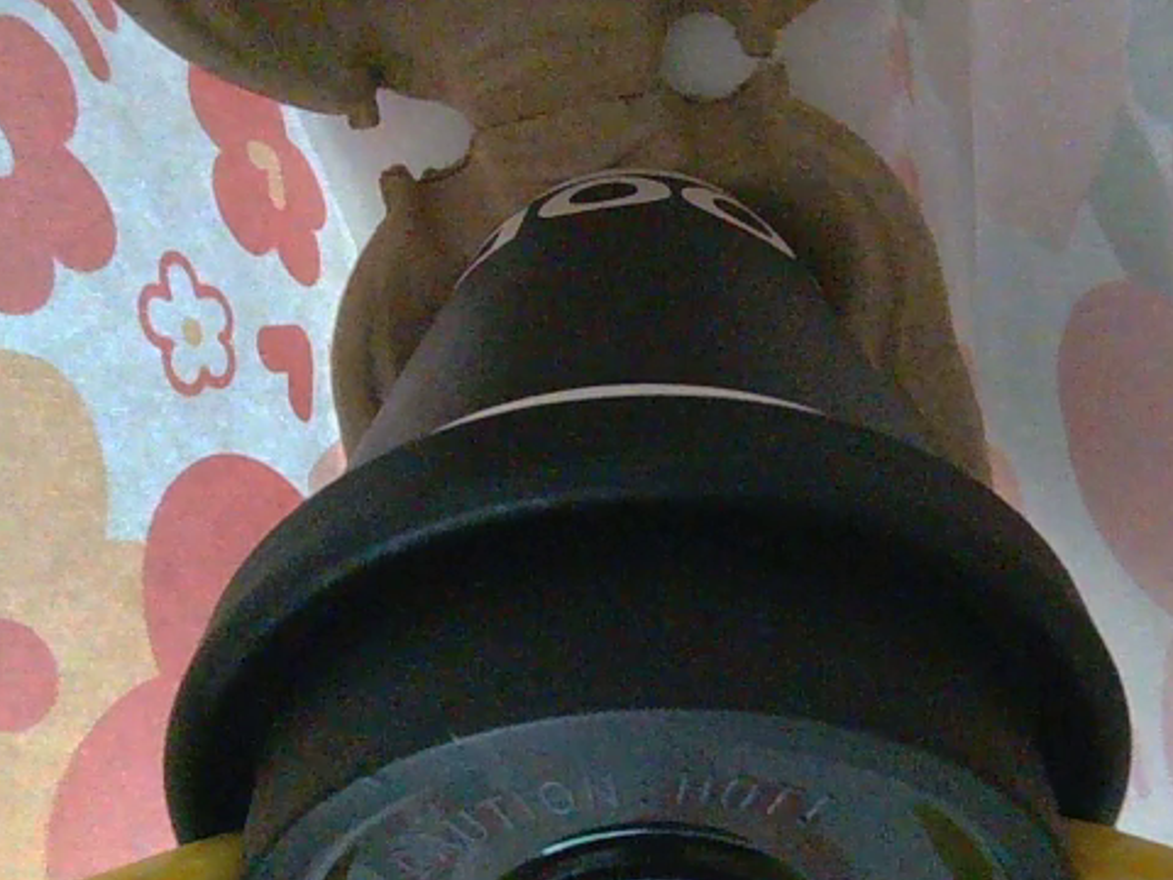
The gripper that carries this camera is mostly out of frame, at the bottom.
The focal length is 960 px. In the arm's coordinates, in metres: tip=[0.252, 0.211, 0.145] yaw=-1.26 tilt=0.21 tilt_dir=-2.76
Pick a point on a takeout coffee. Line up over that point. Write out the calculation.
Takeout coffee: at (665, 585)
Going straight down, the gripper lands at: (654, 873)
Offset right in the image: about 0.001 m
Offset up in the image: about 0.040 m
Image right, in the arm's axes = (cos(yaw), sin(yaw)) = (cos(-1.26), sin(-1.26)) = (0.306, -0.952)
Image up, in the arm's axes = (-sin(yaw), cos(yaw)) = (0.952, 0.306)
Move = offset right * image right + offset up * image up = 0.001 * (0.306, -0.952) + 0.040 * (0.952, 0.306) = (0.038, 0.011) m
Target = tip + move = (0.252, 0.211) + (0.038, 0.011) = (0.290, 0.222) m
Length of the move = sqrt(0.038^2 + 0.011^2) = 0.040 m
Lined up to begin with (within 0.02 m)? 0.040 >= 0.02, so no
